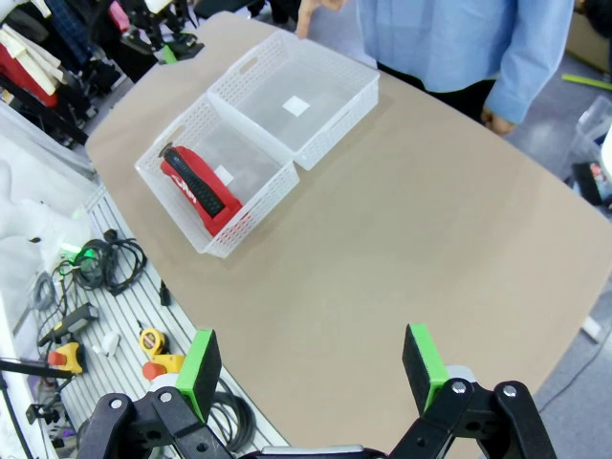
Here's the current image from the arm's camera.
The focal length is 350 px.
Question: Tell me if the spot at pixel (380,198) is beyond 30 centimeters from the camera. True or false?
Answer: true

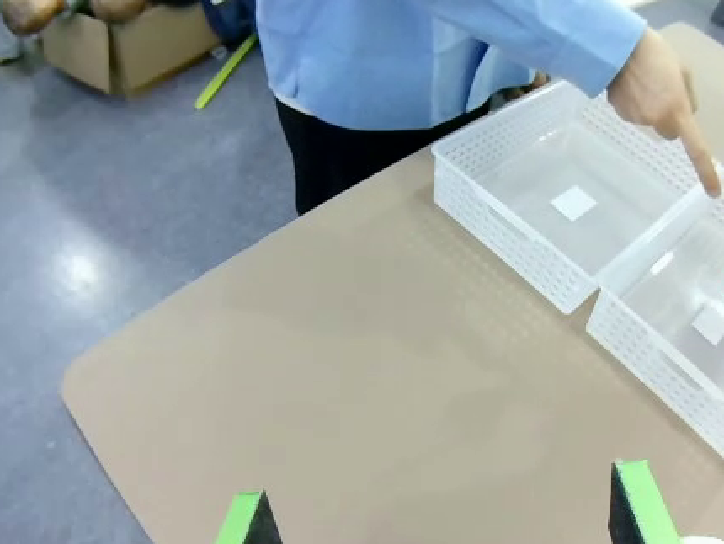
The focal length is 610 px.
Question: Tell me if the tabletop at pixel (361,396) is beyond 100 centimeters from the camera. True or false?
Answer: false

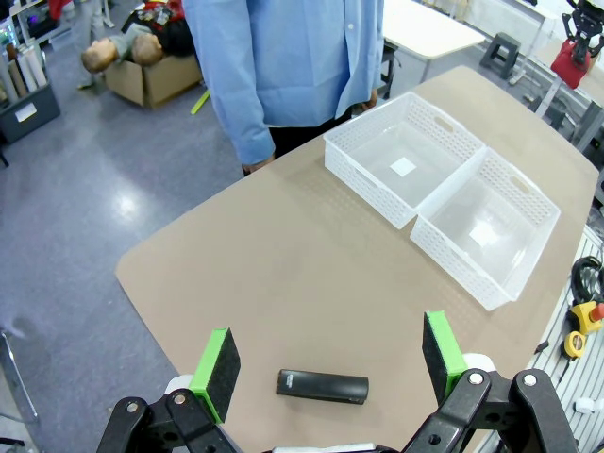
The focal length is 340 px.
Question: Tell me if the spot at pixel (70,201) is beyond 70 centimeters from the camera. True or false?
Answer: true

